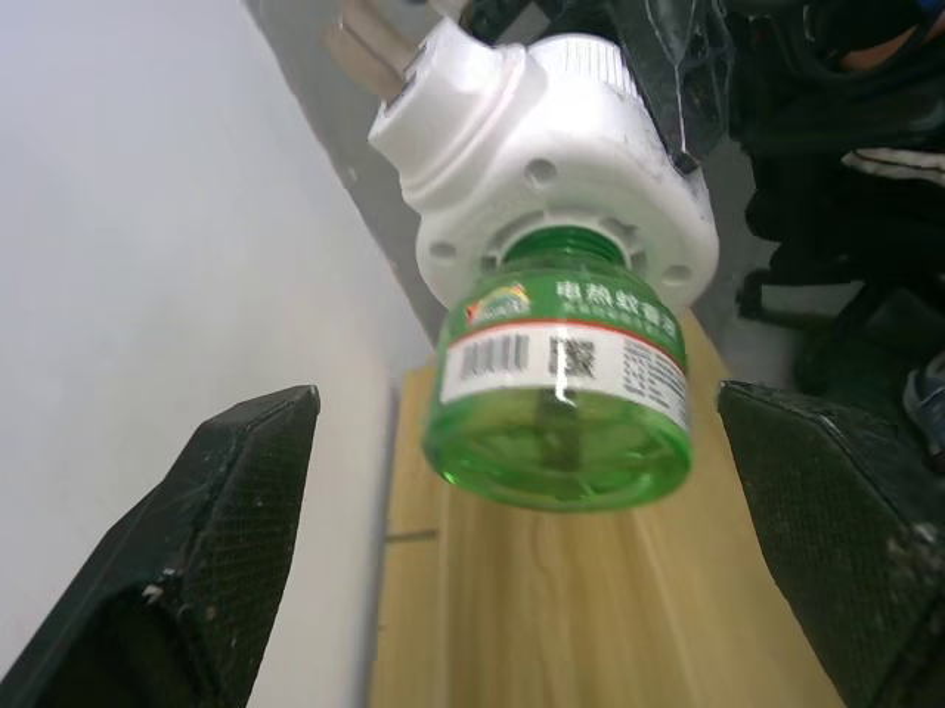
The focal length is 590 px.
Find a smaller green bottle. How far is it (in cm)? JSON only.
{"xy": [606, 419], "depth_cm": 8.5}
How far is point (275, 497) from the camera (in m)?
0.08
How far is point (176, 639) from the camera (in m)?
0.06
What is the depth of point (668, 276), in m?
0.12
